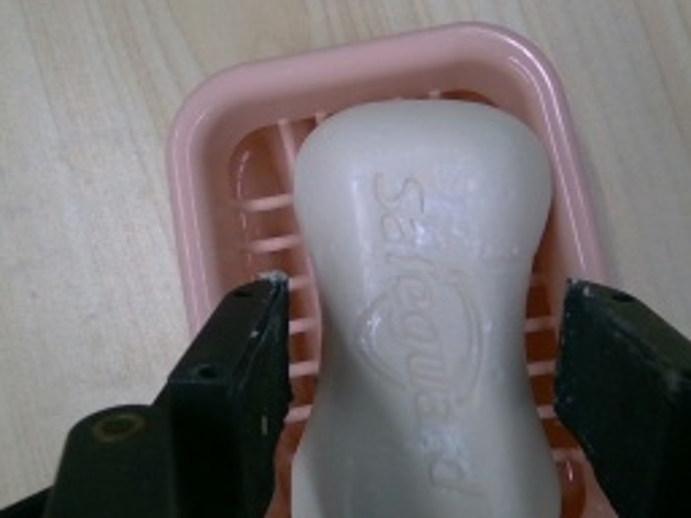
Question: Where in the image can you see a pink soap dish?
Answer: (x=203, y=144)

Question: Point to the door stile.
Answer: I can't see the door stile here.

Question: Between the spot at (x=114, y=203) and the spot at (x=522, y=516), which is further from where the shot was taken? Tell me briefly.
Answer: My answer is the spot at (x=114, y=203).

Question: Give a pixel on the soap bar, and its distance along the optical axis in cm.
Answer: (x=430, y=346), 9.9cm

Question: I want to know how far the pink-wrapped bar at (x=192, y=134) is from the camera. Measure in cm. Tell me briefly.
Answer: I don't see the pink-wrapped bar anywhere in the frame.

